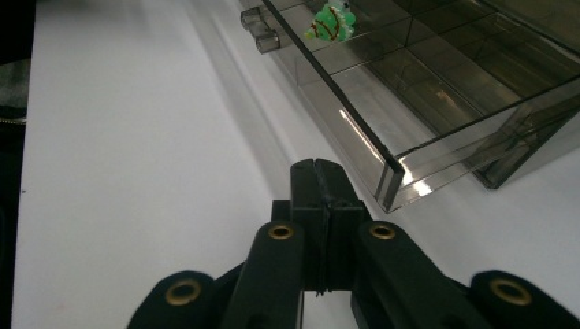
[request] Next: point [333, 141] or point [278, 14], which is closer to the camera?
[reply] Point [278, 14] is closer.
[request] With point [80, 273] as zero, what's the depth of point [222, 152], in centimeters?
[reply] The gap is 3.8 cm.
[request] What's the depth of point [419, 133] in this frame, in centimeters?
[reply] Its depth is about 17.3 cm.
[request] How far away from the viewer does point [242, 162] sit, in centimeters?
[reply] Estimated at 16.6 cm.
[request] Tell me the distance from the viewpoint to point [219, 193]. Report lengths in centimeters.
[reply] 15.4 cm, roughly.
[request] Find the distance between point [419, 133] and point [333, 141]. Report lengths in centimeters.
[reply] Roughly 5.1 cm.
